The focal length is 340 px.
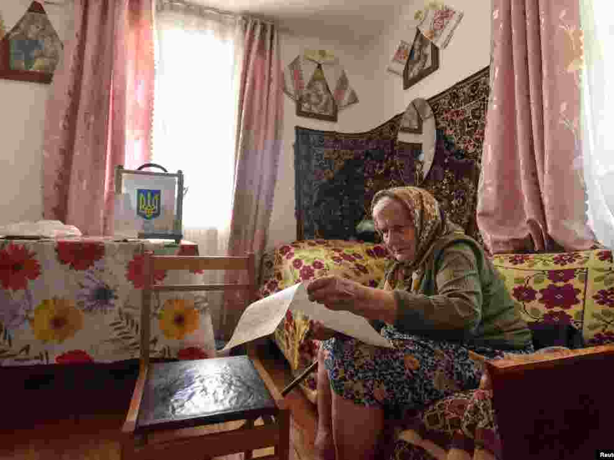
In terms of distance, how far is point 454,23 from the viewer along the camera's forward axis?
205 centimetres

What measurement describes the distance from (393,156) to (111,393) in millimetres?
2274

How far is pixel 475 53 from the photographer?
6.18ft

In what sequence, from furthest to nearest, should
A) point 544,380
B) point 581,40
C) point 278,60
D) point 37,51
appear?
point 278,60, point 37,51, point 581,40, point 544,380

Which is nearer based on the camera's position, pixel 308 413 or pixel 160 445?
pixel 160 445

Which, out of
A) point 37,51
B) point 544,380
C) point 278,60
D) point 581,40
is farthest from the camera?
point 278,60

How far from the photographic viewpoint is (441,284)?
88 centimetres

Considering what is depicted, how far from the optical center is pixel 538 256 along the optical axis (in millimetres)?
1281

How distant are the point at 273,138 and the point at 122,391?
186cm

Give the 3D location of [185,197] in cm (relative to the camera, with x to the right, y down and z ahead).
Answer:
(-85, -23, 238)

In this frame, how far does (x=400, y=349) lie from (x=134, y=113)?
222 cm

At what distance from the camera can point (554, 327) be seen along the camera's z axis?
41.0 inches

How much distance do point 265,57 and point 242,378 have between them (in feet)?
7.69

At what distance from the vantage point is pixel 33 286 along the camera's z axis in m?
1.31

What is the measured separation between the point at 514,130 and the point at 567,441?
49.4 inches

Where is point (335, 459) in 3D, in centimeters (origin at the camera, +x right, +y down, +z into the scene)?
(8, 62, 93)

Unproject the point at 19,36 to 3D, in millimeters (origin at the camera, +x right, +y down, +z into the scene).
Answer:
(-1758, -1182, 2085)

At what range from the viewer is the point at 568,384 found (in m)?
0.70

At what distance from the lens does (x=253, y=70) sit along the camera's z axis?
99.1 inches

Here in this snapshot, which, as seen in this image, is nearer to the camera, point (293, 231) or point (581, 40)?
point (581, 40)

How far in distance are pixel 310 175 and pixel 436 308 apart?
206 cm

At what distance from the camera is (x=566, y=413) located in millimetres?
705

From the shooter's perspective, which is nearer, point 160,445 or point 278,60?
point 160,445
